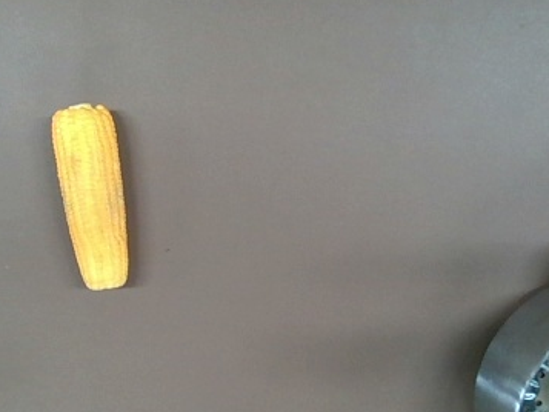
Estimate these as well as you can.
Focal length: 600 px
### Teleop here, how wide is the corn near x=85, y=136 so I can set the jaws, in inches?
2 in

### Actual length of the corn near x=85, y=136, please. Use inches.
6 in

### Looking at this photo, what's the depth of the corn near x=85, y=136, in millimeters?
474 mm

